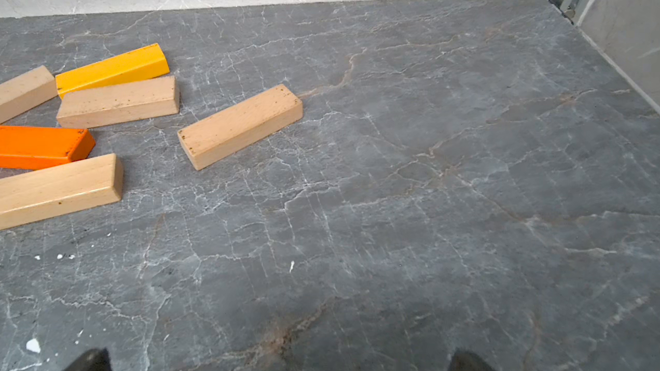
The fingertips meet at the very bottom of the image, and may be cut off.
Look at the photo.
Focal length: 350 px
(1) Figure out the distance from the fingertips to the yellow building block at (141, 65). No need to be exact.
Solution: 0.28 m
